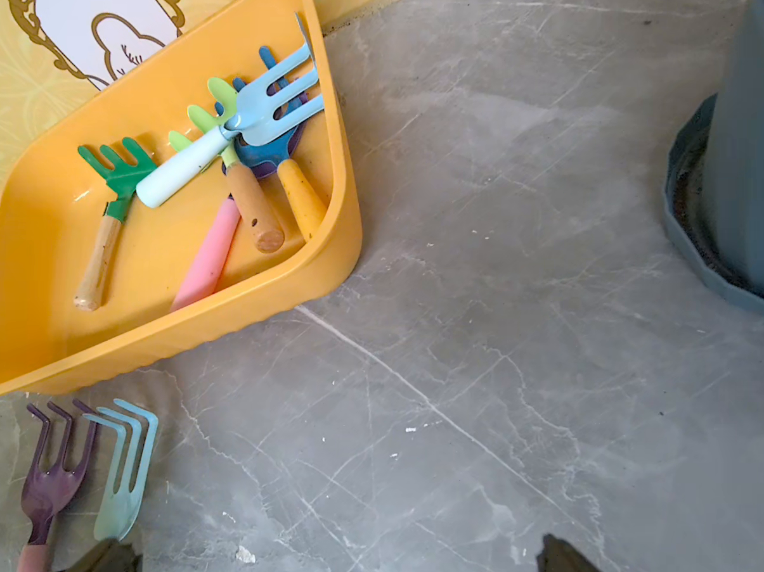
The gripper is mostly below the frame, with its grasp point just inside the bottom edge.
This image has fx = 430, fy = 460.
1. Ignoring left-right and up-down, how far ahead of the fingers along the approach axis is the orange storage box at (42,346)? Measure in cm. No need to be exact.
The orange storage box at (42,346): 29 centimetres.
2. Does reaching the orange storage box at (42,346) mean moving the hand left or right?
Going by the photo, left.
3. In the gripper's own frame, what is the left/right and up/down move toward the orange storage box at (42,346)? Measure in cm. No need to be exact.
It's 27 centimetres left and 12 centimetres down in the gripper's frame.
